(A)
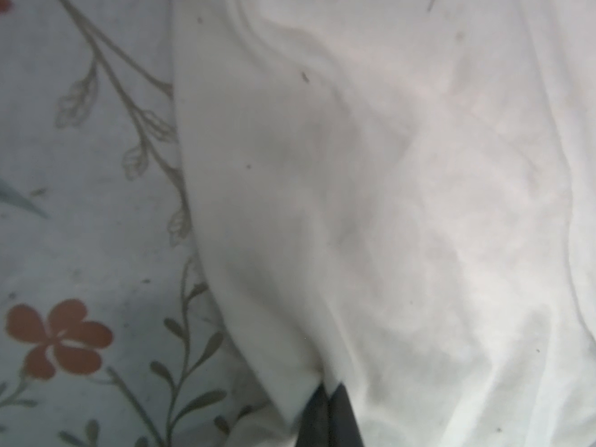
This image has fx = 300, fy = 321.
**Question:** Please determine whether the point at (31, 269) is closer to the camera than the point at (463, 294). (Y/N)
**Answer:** Y

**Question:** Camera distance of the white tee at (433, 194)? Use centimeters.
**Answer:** 8.7

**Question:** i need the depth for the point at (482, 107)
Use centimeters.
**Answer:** 8.6

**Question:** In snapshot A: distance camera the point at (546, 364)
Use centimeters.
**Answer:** 11.9

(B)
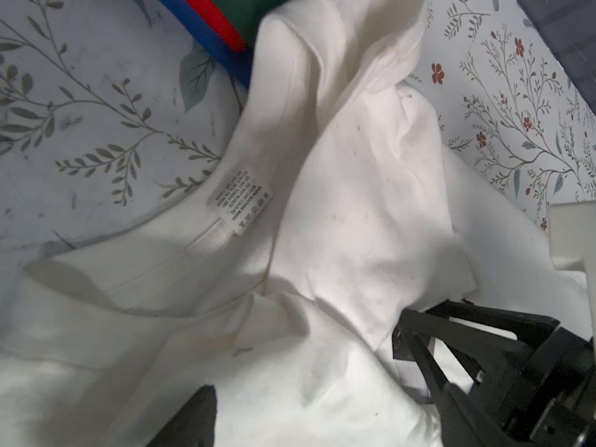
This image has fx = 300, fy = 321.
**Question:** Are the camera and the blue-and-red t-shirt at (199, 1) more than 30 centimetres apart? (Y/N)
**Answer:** N

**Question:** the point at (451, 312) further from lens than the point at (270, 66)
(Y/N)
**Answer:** Y

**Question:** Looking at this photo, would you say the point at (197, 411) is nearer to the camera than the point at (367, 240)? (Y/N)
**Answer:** Y

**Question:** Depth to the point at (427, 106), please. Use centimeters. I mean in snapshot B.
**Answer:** 21.3

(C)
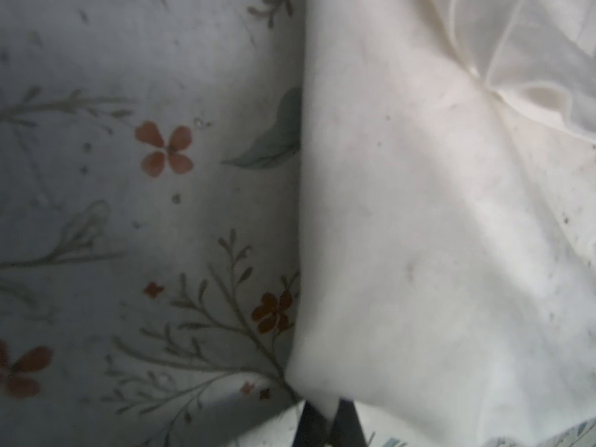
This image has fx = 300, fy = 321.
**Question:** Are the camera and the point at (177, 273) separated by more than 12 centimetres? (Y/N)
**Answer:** N

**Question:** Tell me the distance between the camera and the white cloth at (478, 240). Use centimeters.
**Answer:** 8.4

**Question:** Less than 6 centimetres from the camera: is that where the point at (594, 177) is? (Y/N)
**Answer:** N

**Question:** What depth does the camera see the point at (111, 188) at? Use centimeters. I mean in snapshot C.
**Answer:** 7.1

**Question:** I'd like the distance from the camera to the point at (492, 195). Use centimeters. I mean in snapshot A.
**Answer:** 9.1

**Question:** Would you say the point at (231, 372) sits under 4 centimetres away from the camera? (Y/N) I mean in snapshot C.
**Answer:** N

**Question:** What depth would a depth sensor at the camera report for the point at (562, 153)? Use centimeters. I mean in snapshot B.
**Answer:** 34.2

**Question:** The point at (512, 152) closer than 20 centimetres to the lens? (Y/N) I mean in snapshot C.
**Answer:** Y

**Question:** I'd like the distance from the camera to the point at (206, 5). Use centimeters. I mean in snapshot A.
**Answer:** 6.8

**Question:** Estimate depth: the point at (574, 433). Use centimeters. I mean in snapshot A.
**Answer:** 13.7

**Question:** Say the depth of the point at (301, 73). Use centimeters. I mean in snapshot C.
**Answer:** 8.0

